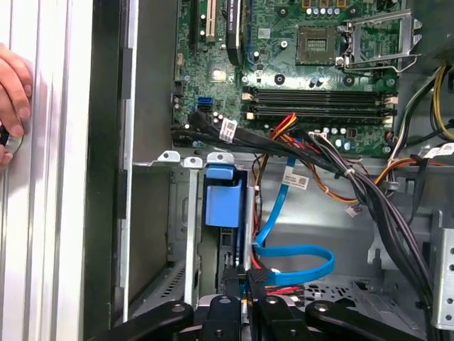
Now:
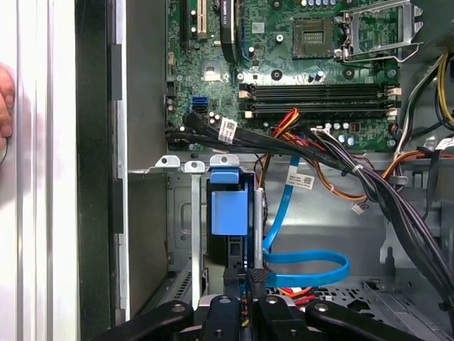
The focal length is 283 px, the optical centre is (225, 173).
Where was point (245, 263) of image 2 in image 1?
[237, 254]
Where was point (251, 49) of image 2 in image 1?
[256, 53]
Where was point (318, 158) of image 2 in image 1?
[312, 161]
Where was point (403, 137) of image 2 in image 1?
[398, 144]
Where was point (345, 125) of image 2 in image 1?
[342, 130]
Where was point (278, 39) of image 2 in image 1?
[282, 45]
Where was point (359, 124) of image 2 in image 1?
[356, 130]
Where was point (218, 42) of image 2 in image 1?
[225, 46]
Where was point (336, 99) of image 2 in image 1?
[335, 105]
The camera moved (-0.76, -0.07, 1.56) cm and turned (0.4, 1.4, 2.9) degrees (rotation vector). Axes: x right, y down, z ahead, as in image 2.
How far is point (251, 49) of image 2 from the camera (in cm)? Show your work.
Same point in image 1: (256, 53)
Lens distortion: small
Corrected for the turn = (256, 53) rotated by (-0.4, -1.4, -2.9) degrees = (243, 54)
Disparity in x = 243 - 251 = -8 px, too small to triangulate
Depth by eye ≈ 29.1 cm
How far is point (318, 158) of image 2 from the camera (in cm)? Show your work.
Same point in image 1: (312, 161)
Lens distortion: small
Corrected for the turn = (312, 161) rotated by (-0.4, -1.4, -2.9) degrees = (304, 159)
Disparity in x = 304 - 318 = -14 px
Pixels from centre = 304 - 225 = 79 px
Depth = (focal length × move right - pixels from centre × move ahead) / disparity = (283 × (-0.76) - 79 × 1.56) / (-14) = (-215.08 - 123.24) / (-14) = -338.32 / (-14) = 24.2 cm
